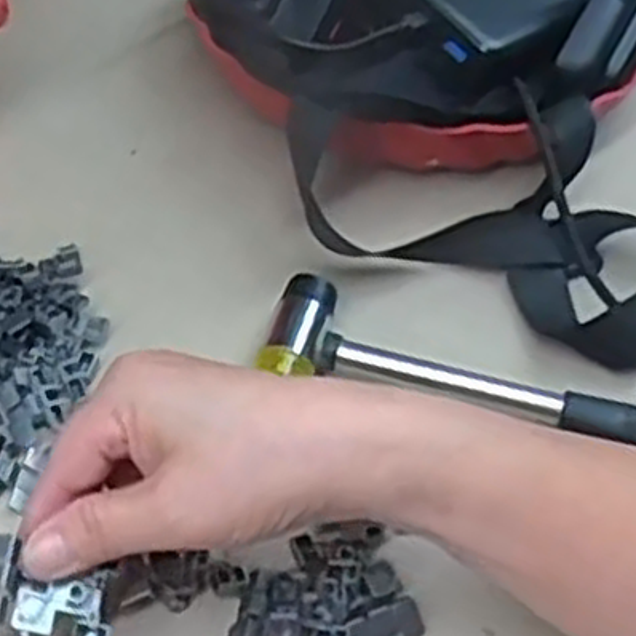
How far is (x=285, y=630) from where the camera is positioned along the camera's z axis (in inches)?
14.70

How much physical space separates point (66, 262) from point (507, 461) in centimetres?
23.2

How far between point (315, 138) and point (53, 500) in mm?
211

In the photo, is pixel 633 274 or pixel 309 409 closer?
pixel 309 409

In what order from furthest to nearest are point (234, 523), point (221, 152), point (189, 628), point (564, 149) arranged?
point (221, 152) → point (564, 149) → point (189, 628) → point (234, 523)

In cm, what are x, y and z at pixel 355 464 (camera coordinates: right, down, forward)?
(1.1, 4.2, 32.4)

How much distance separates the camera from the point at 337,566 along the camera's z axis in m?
0.381

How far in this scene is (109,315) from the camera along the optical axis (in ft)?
1.527

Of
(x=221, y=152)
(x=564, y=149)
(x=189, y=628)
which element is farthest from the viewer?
(x=221, y=152)

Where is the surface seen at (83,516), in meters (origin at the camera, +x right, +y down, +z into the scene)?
(-0.074, 0.062, 0.339)

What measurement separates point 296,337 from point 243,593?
0.112m

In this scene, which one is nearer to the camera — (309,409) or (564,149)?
(309,409)

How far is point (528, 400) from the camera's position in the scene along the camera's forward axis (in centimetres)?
44.0

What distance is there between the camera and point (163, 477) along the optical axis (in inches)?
12.77

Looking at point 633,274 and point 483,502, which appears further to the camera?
point 633,274

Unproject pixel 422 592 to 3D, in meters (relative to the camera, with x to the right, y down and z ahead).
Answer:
(0.036, 0.095, 0.391)

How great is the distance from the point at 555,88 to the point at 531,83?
0.012m

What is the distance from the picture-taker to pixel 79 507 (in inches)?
13.43

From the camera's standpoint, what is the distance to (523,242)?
0.495 meters

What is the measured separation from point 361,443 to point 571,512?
0.066 m

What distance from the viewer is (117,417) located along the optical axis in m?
0.333

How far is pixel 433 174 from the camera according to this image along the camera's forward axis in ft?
1.770

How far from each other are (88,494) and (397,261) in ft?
0.679
